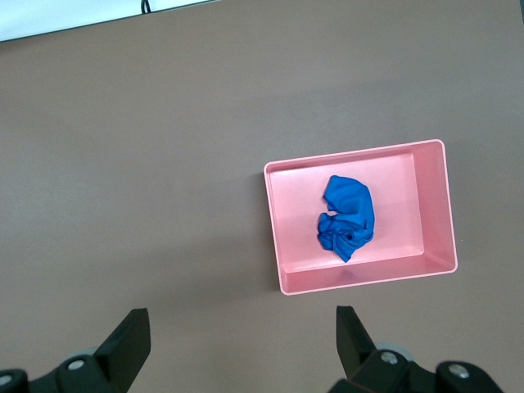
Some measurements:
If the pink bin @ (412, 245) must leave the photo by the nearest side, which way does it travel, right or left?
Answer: right
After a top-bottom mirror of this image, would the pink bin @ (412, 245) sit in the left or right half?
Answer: right
